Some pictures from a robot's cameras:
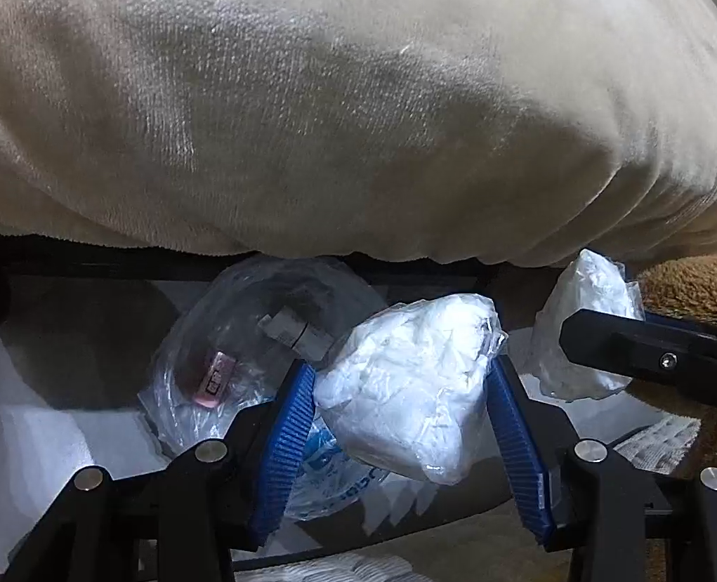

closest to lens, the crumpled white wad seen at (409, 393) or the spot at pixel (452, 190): The crumpled white wad seen at (409, 393).
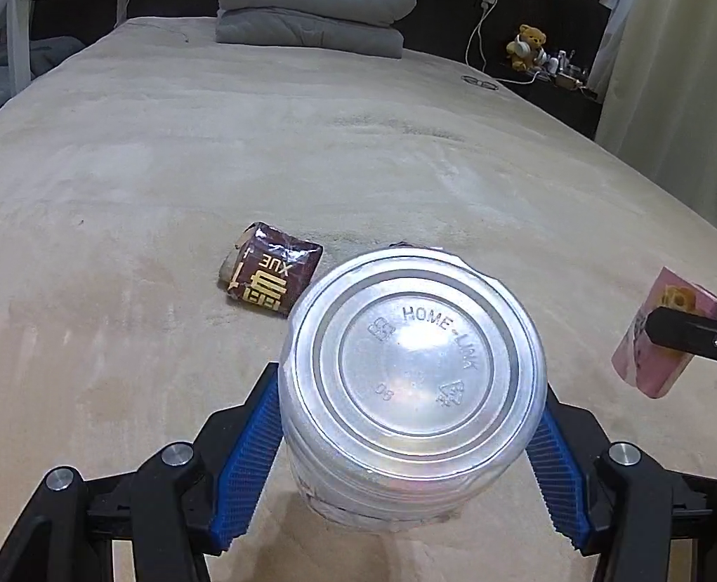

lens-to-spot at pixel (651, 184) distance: 91 centimeters.
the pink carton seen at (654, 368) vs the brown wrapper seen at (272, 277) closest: The pink carton.
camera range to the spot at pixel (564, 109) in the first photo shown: 14 centimeters.
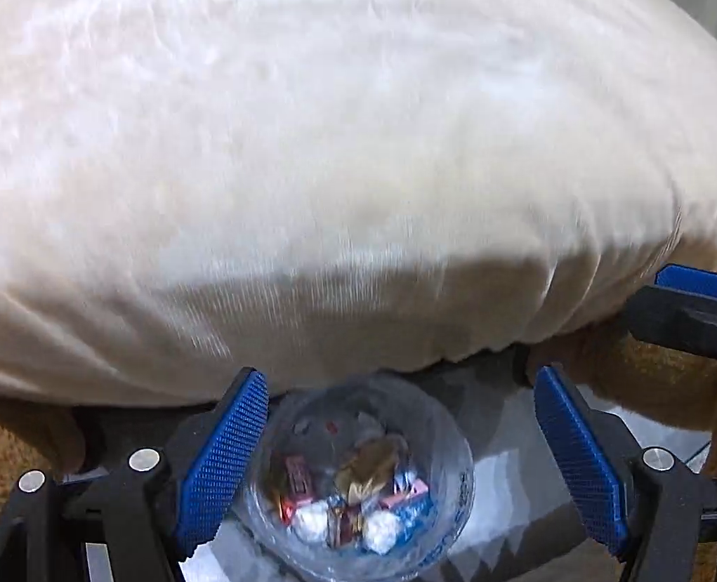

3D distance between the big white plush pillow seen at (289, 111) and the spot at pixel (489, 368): 57 centimeters.
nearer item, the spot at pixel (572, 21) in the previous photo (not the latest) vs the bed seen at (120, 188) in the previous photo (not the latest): The bed seen at (120, 188) in the previous photo (not the latest).
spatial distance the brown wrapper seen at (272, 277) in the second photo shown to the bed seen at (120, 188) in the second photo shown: 20 centimeters.
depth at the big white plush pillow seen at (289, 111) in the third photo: 20 centimeters.
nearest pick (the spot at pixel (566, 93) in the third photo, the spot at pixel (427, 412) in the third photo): The spot at pixel (566, 93) in the third photo.
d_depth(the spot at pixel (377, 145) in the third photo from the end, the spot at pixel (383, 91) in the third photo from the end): 2 centimeters.
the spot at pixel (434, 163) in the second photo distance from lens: 54 centimeters.
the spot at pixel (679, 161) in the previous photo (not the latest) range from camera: 135 centimeters.
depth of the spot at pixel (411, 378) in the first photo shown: 11 centimeters.
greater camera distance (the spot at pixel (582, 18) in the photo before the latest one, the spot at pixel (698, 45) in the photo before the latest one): The spot at pixel (582, 18) in the photo before the latest one.
